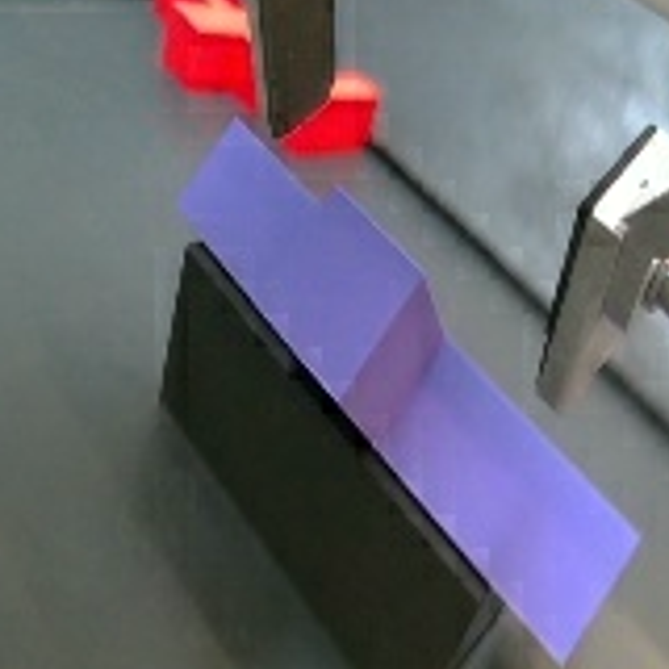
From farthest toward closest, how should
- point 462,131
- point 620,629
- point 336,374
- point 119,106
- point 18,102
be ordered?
point 462,131
point 119,106
point 18,102
point 620,629
point 336,374

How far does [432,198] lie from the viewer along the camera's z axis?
0.42 m

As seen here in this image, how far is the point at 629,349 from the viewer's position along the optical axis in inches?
14.08

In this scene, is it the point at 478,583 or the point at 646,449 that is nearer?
the point at 478,583

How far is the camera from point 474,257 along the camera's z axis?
1.312 feet

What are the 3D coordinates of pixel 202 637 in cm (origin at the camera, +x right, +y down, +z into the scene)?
(-3.6, 6.3, 18.3)

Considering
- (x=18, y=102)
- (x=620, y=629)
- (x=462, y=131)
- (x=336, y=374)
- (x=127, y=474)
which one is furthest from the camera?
(x=462, y=131)

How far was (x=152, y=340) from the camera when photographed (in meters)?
0.25

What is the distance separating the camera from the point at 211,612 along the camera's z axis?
0.19 meters

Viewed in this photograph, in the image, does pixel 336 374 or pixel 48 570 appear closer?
pixel 336 374

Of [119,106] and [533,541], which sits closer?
[533,541]

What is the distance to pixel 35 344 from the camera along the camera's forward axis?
23.1cm

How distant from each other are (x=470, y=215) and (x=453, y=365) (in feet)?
0.81

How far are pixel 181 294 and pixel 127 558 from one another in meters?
0.06

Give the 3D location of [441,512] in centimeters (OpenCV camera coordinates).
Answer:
(2.8, 3.5, 16.8)

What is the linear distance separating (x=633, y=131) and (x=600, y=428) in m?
0.15

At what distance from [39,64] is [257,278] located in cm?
22.8

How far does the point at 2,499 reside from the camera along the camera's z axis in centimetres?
18.9

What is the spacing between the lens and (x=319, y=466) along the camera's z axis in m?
0.19

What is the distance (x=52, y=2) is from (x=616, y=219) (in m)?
0.41

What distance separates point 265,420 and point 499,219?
24.9 centimetres

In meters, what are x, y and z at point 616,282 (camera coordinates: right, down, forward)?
(0.049, -0.007, 0.110)

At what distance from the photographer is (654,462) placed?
324mm
